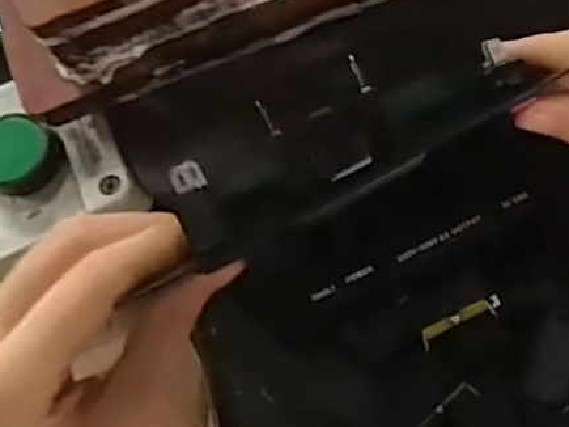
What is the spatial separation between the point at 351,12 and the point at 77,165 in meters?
0.119

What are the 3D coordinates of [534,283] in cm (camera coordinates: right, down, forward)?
(10.0, 2.8, 30.9)

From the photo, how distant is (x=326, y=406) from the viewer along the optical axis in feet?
1.054

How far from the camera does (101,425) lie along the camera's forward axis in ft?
0.819

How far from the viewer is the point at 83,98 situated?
302 mm

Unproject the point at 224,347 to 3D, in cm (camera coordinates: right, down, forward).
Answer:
(-2.3, 5.4, 34.8)

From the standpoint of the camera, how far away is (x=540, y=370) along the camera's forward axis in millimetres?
309

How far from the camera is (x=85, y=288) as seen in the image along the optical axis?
0.750ft

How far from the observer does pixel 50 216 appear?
319 mm

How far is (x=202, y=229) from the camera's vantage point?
226mm

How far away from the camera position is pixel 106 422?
251mm

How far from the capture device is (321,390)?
12.68 inches

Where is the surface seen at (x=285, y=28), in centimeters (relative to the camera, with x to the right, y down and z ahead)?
(0.1, -6.9, 29.4)
